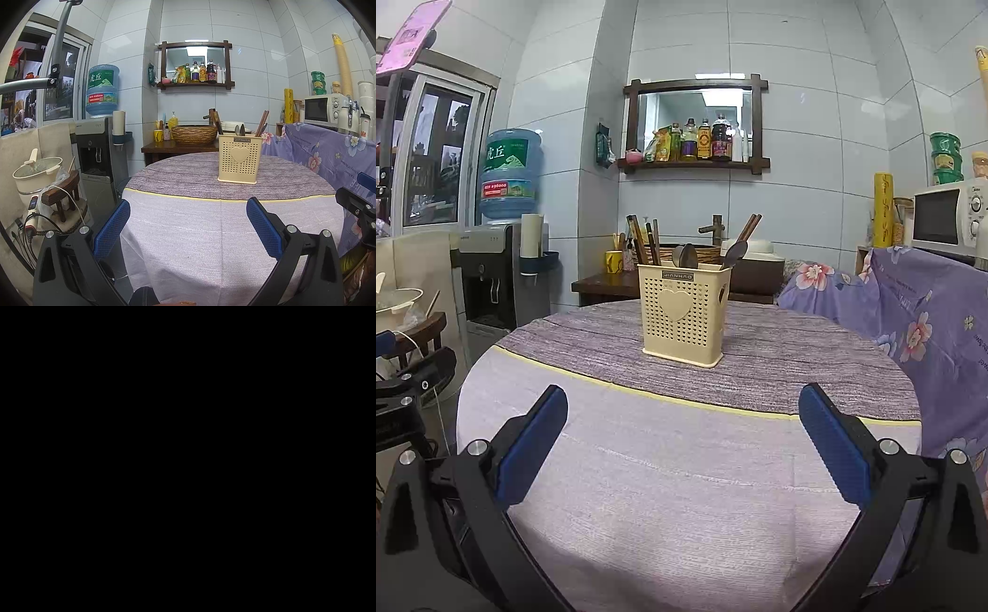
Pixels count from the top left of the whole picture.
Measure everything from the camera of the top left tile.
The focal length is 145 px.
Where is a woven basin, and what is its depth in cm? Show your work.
Pixel: (194, 134)
Edge pixels: (194, 125), (194, 145)
Size in the image = 145 − 125 = 20 px
Actual size ≈ 14.6 cm
Depth = focal length × actual size / size in the image = 145 × 14.6 / 20 = 105.8 cm
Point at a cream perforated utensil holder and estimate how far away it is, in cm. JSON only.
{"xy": [240, 160], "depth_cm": 42.8}
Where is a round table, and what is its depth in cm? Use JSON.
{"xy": [188, 223], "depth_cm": 27.5}
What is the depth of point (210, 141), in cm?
111.9
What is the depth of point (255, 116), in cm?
135.1
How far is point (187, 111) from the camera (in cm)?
140.4
